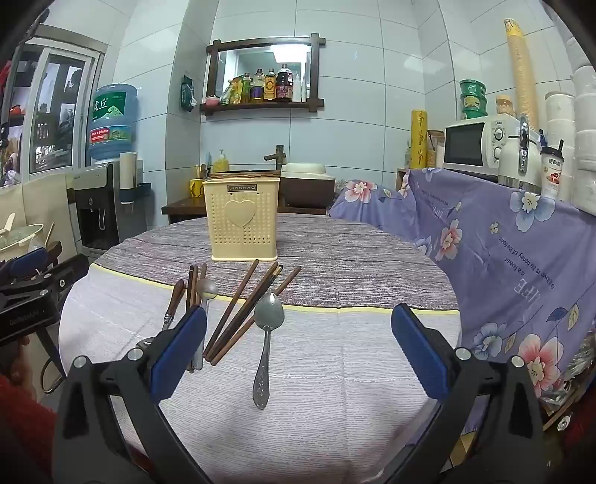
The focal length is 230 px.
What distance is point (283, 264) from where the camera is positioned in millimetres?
435

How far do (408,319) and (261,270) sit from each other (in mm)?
343

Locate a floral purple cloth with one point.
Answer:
(522, 260)

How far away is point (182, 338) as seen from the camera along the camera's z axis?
77mm

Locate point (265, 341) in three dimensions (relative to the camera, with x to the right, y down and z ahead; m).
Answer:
(-0.038, 0.115, 0.240)

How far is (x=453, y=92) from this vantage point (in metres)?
0.840

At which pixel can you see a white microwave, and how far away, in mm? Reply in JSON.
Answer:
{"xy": [480, 141], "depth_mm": 637}

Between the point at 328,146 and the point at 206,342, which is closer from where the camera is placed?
the point at 206,342

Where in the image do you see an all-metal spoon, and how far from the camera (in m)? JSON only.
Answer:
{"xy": [266, 342], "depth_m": 0.239}

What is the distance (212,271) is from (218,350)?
0.664ft

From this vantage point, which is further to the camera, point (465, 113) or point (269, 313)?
point (465, 113)

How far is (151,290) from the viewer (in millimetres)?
316

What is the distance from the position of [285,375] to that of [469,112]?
3.987ft

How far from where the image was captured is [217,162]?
1.299 m

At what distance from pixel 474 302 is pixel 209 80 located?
1.793m

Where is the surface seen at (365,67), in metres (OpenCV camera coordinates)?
(0.433, -1.124, 1.123)

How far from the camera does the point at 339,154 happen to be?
1338 millimetres

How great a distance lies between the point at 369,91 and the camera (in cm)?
118.5

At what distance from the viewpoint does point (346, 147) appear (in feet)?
4.334

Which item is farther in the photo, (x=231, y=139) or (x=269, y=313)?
(x=231, y=139)
